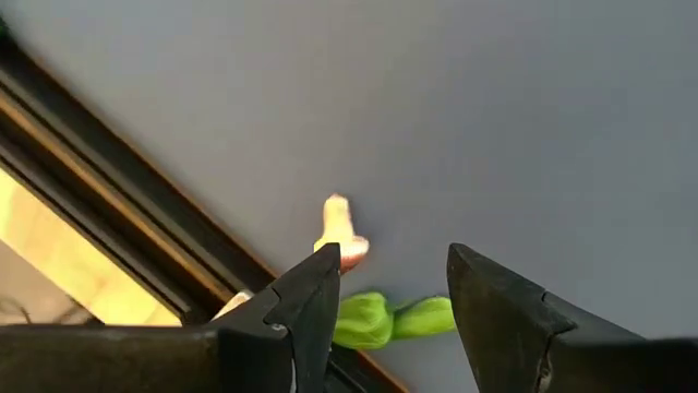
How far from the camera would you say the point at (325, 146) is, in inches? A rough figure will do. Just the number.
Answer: 7
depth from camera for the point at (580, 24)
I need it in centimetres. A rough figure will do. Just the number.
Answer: 13
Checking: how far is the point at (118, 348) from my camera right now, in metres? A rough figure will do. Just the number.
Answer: 0.04
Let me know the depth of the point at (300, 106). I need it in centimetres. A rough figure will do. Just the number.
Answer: 17
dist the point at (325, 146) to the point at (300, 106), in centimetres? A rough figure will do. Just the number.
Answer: 2
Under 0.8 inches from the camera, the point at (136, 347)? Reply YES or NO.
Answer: NO
